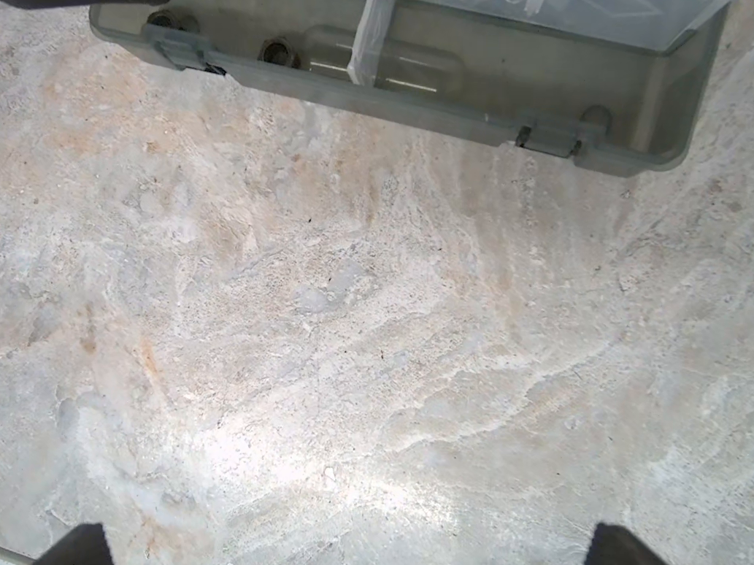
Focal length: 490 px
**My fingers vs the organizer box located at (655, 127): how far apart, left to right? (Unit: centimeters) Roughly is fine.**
16 centimeters to the right.

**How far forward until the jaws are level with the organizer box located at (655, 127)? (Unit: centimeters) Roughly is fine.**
Approx. 18 centimeters.

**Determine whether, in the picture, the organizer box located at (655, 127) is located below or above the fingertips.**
Above.

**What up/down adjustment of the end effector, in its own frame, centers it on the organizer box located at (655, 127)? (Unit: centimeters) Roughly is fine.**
4 centimeters up.

